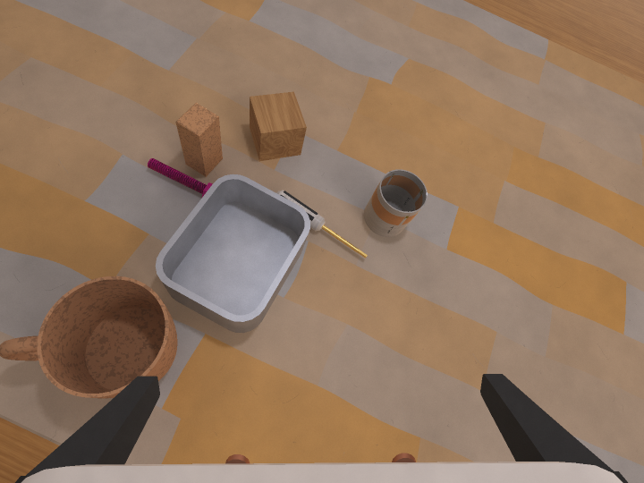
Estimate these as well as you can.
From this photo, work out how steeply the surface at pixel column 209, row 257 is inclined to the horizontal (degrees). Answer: Around 0°
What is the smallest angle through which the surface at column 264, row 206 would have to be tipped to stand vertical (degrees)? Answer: Around 0°
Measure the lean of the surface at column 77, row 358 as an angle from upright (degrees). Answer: Around 6°
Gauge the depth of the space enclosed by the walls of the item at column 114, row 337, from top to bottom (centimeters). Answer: Around 6.1cm
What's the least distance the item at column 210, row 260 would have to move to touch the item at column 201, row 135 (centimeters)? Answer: Around 3.2cm
